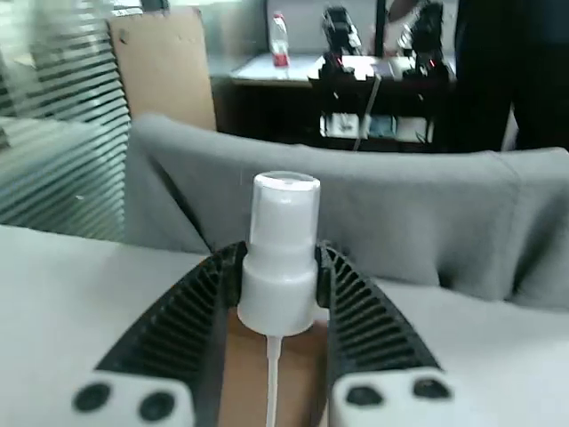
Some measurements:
(1) As seen in the photo, which lies farther from the camera: the point at (21, 341) or the point at (98, 197)?
Solution: That's the point at (98, 197).
(2) What's the depth of the point at (199, 326) in this frame?
Solution: Estimated at 10 cm.
(3) Say the depth of the point at (14, 291).
Solution: Its depth is about 58 cm.
(4) Taking the point at (480, 237) as the closer one, how much farther is the point at (263, 24)?
Solution: 179 cm farther.
(5) Please tell me the depth of the point at (360, 261) as seen from the camera.
Solution: 53 cm from the camera.
(6) Length of the straight line joining the point at (21, 341) and the point at (98, 197)?
Solution: roughly 73 cm
